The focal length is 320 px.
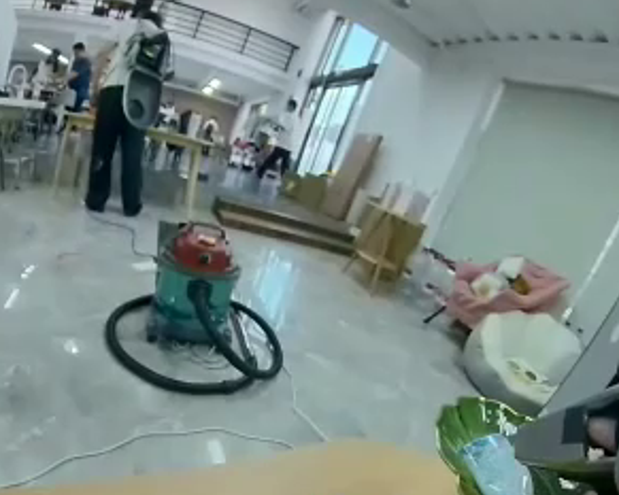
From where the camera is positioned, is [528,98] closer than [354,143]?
Yes

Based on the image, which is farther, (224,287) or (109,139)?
(109,139)

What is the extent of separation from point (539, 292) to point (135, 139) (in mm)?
3311

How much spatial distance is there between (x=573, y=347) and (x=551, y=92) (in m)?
2.447

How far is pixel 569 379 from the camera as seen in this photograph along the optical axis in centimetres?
100.8

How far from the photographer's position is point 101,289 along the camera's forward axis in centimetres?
140.8

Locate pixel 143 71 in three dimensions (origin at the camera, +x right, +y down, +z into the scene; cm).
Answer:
(-122.1, -138.8, 229.5)

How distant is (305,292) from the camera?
2237 millimetres

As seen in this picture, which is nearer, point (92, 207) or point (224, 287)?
point (224, 287)

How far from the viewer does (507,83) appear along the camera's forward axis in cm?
313.0

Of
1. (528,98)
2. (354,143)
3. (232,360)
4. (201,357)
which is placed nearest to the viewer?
(232,360)

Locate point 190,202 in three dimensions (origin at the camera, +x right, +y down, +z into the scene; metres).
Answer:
(-1.140, -0.461, 3.112)

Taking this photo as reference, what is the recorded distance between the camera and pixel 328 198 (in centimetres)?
483.7

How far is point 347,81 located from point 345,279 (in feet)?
15.569

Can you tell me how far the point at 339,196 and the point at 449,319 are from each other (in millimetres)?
2474

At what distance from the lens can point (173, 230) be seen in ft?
4.483

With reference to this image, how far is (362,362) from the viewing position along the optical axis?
61.64 inches

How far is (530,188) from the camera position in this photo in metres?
2.699

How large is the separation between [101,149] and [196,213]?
3.856ft

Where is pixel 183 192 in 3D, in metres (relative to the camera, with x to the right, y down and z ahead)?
(-1.354, -0.640, 3.506)

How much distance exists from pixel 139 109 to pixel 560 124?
3521mm

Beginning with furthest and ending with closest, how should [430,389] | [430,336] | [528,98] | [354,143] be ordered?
[354,143], [528,98], [430,336], [430,389]

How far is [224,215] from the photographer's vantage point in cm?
332.0
